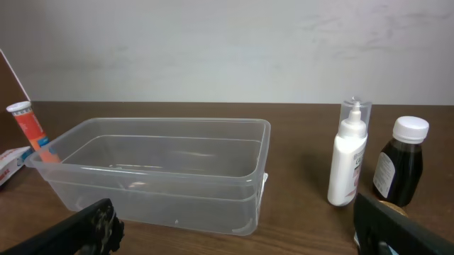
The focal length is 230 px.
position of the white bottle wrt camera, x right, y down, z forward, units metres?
(0.140, 0.014, 0.254)
